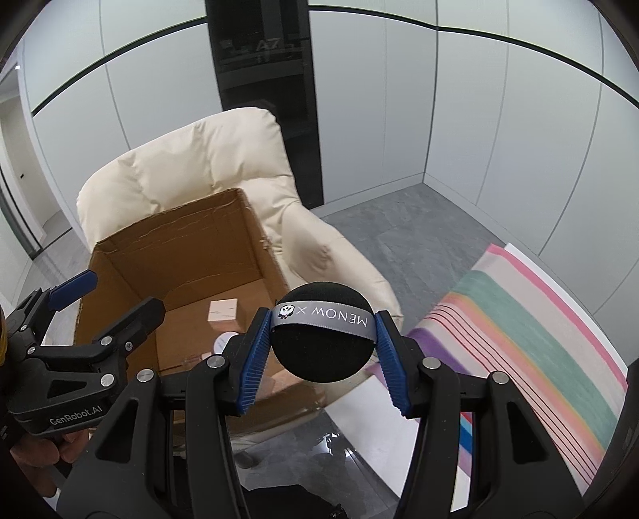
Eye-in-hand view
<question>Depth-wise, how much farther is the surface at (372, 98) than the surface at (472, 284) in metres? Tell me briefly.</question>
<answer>My estimate is 0.562 m.</answer>
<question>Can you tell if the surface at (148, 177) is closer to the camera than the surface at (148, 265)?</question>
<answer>No</answer>
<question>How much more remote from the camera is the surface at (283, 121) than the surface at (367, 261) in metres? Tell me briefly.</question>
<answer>by 0.508 m</answer>
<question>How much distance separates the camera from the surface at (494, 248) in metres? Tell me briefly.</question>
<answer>Roughly 0.468 m.</answer>
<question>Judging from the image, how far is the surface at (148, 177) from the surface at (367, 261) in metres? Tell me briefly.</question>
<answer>They're about 0.480 m apart.</answer>
